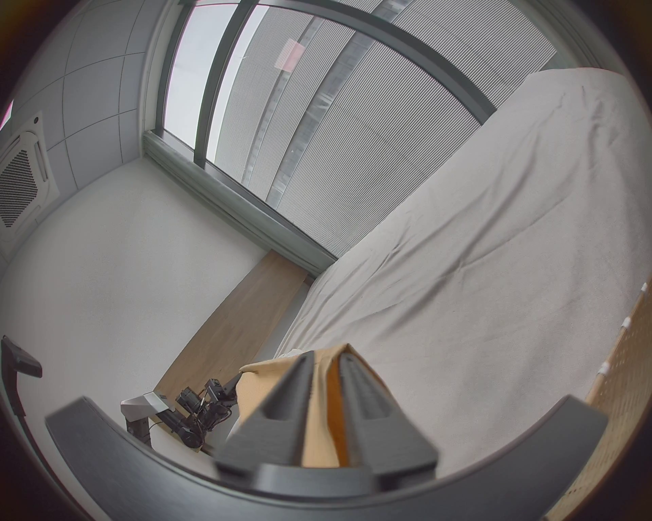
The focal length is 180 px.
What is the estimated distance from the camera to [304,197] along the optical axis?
122.7 cm

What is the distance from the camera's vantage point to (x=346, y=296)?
0.688m

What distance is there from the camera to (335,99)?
0.752 m

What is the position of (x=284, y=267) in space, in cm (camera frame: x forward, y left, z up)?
(145.9, 34.5, -5.5)

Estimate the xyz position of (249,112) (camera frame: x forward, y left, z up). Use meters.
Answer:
(0.936, 0.528, 1.031)

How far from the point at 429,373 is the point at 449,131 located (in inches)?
40.96

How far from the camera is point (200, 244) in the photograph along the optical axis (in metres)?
1.248

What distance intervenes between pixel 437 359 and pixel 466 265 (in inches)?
6.86

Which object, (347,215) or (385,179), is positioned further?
(347,215)

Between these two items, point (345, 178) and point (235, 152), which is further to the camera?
point (235, 152)

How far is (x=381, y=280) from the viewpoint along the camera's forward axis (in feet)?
1.725

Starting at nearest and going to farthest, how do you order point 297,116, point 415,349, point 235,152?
point 415,349, point 297,116, point 235,152

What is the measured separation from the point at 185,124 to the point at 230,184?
2.829ft

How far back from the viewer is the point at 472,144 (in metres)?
0.484

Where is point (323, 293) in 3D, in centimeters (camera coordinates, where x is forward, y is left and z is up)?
(103.6, 1.6, -18.9)

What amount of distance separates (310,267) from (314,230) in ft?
1.004

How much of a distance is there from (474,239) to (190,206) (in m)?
1.954

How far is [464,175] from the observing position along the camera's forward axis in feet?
1.428

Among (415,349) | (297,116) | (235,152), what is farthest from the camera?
(235,152)

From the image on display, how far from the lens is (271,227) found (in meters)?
1.317

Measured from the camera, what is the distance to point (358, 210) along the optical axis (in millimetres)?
1127

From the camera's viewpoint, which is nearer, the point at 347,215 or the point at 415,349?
the point at 415,349

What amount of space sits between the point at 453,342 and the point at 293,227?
1345 millimetres
